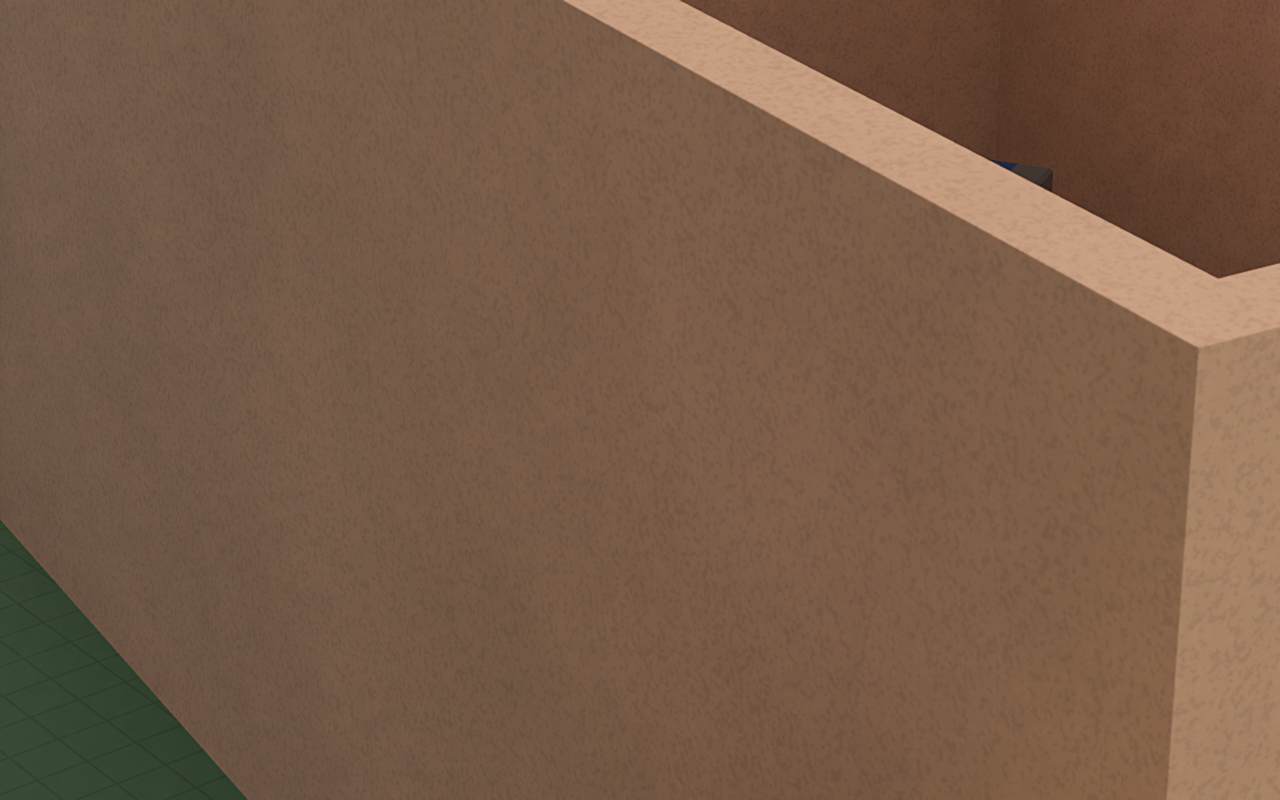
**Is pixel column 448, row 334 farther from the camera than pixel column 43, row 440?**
no

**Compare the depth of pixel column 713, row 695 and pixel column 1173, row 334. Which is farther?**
pixel column 713, row 695

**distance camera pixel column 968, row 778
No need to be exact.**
0.34 m

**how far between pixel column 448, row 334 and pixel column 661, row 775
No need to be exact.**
0.07 m

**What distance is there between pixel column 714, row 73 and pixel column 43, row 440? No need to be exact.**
0.27 m

